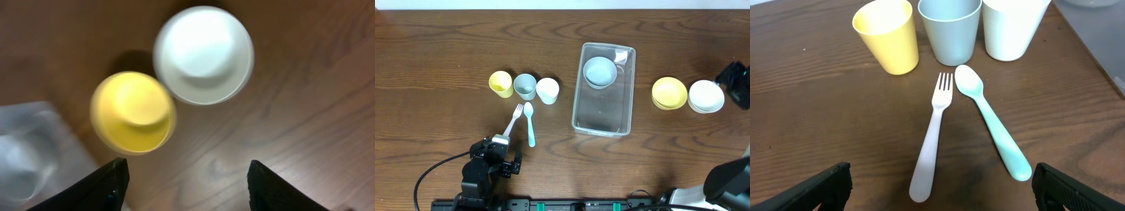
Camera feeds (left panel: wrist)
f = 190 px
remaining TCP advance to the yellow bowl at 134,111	20.6 centimeters
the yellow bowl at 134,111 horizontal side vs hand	Left
